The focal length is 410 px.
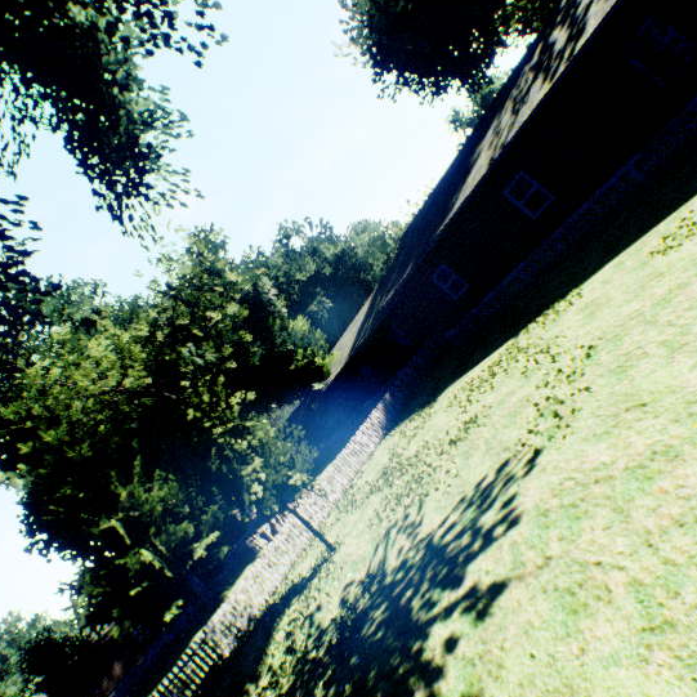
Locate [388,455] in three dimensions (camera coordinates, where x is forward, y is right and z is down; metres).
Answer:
(16.77, 1.60, 4.43)

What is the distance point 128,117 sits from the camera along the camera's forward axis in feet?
44.1

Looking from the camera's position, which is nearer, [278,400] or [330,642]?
[330,642]

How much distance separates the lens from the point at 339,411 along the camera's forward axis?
36210mm

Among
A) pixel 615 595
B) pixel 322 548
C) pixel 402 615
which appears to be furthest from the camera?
pixel 322 548

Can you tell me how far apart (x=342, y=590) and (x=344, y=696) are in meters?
3.84

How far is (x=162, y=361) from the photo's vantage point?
3664 cm

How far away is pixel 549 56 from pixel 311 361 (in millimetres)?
26618

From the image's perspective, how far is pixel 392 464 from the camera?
14980 mm

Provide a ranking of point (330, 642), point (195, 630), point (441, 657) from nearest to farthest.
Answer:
1. point (441, 657)
2. point (330, 642)
3. point (195, 630)

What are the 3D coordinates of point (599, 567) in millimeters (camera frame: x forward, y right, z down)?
(4073, 2477, 2178)

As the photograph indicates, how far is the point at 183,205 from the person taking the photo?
1540 cm

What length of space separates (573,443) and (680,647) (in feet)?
11.2

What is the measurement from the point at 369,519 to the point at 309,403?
25364 millimetres

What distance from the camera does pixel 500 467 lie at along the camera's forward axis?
775 centimetres

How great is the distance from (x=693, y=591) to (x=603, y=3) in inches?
595

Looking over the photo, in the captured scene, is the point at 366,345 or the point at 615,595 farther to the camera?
the point at 366,345

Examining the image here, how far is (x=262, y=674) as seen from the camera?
10468 millimetres

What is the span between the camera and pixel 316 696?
23.4ft

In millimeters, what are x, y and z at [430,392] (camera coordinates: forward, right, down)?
(19523, 3849, 2125)

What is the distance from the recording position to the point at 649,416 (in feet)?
17.1

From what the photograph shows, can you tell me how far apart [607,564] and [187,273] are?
32.2 meters

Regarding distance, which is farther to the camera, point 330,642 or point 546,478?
point 330,642
